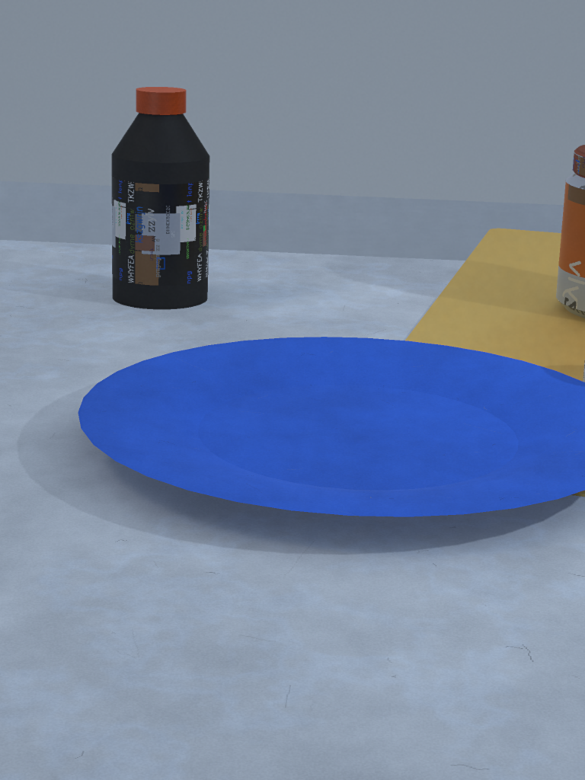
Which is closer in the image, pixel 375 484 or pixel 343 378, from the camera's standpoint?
pixel 375 484

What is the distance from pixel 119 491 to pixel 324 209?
4.59 metres

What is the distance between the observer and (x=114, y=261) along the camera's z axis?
93.5 cm

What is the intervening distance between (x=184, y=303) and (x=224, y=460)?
28.2cm

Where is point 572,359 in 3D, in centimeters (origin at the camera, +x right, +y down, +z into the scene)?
(15.4, -1.7, 84.6)

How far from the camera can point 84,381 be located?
784 millimetres

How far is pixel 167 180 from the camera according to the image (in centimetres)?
90.4

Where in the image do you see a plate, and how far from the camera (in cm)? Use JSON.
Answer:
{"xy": [346, 426], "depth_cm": 71.3}

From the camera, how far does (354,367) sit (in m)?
0.79

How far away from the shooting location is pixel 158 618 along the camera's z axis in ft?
1.73

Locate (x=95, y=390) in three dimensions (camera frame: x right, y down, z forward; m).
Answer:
(-0.092, 0.000, 0.720)

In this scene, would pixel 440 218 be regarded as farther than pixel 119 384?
Yes

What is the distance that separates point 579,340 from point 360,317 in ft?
0.43

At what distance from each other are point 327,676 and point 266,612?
0.05 metres

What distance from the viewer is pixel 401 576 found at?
1.859ft

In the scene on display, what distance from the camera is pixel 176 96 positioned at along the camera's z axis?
2.975ft

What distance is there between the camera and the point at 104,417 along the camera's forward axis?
2.252ft

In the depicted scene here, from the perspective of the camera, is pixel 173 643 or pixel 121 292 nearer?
pixel 173 643
